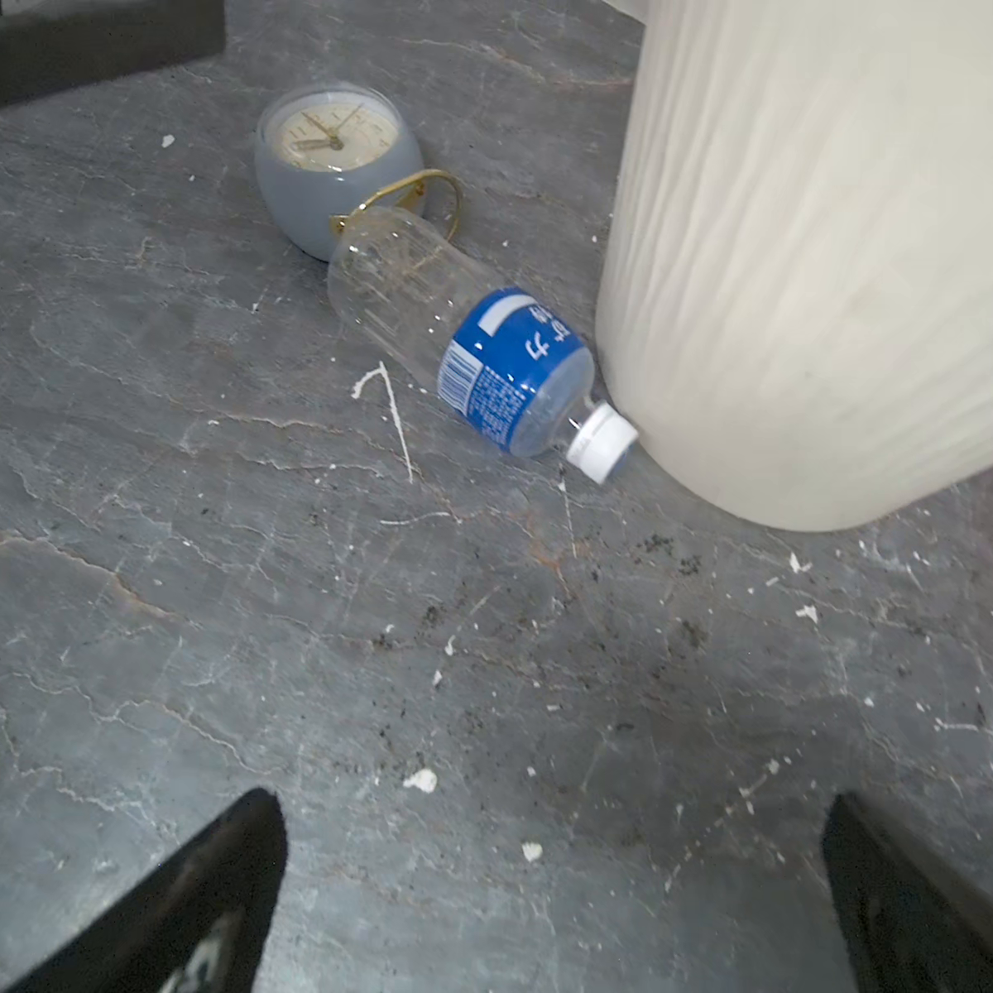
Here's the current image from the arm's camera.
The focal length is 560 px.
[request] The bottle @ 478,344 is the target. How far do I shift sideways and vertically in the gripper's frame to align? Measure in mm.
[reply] 31 to the left / 34 up
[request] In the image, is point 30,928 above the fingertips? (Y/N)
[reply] N
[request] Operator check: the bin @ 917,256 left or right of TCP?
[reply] right
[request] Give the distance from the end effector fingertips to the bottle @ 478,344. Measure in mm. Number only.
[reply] 189
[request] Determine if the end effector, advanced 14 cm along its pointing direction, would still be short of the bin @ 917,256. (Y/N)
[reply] N
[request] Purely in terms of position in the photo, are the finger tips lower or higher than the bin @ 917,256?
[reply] lower
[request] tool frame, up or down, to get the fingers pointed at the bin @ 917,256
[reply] up
